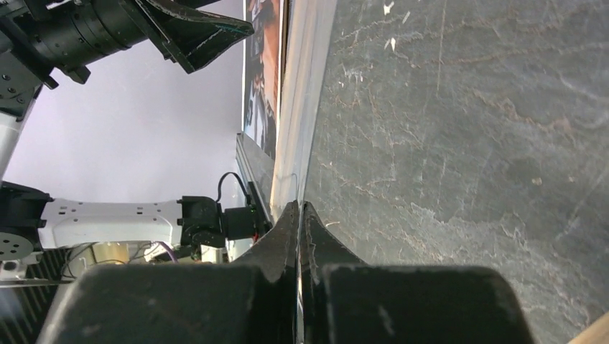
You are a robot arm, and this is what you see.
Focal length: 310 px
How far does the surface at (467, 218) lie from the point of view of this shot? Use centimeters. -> 15.5 centimeters.
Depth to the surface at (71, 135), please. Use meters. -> 0.715 meters.
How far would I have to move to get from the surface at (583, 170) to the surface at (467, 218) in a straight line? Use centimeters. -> 5.5 centimeters.
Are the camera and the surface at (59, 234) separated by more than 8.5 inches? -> Yes.
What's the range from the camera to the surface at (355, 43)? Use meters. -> 0.246 meters.
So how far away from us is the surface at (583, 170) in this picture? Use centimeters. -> 10.8 centimeters.
